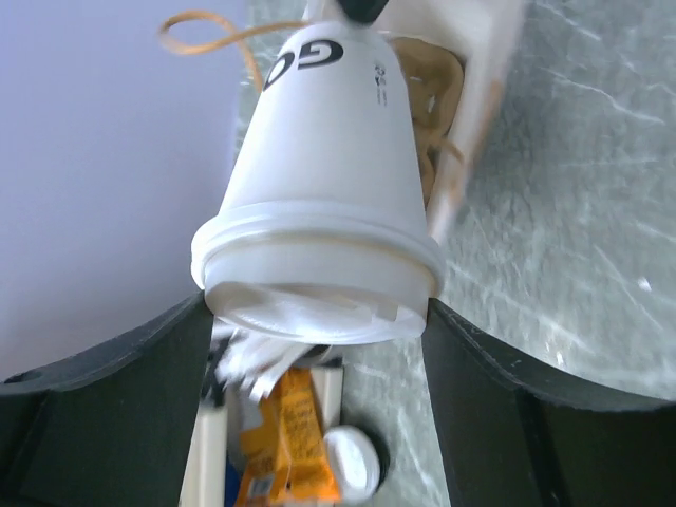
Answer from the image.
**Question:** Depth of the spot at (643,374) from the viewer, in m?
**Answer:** 0.384

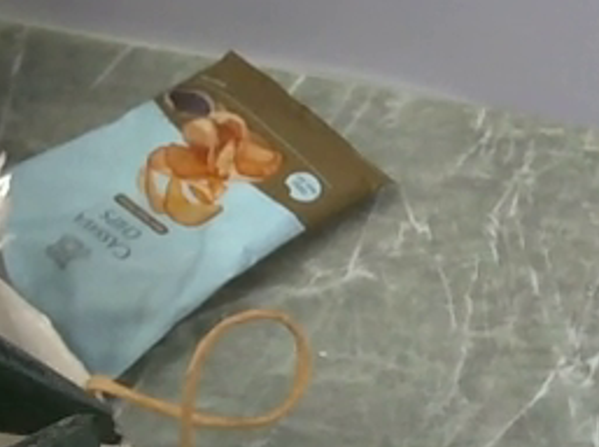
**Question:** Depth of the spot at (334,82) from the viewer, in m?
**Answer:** 0.822

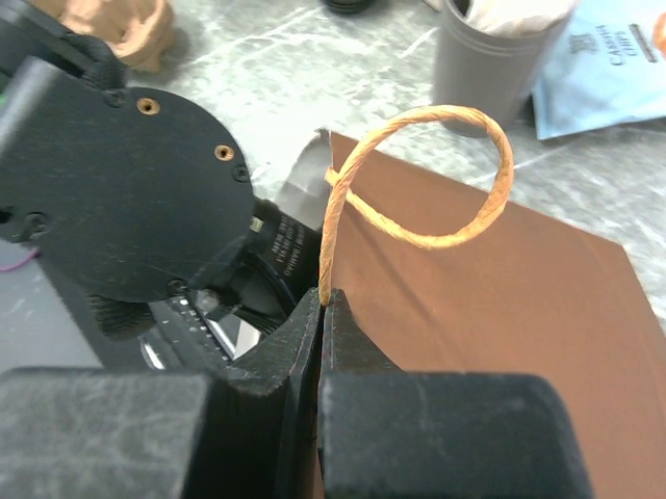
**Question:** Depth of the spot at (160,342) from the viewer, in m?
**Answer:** 0.451

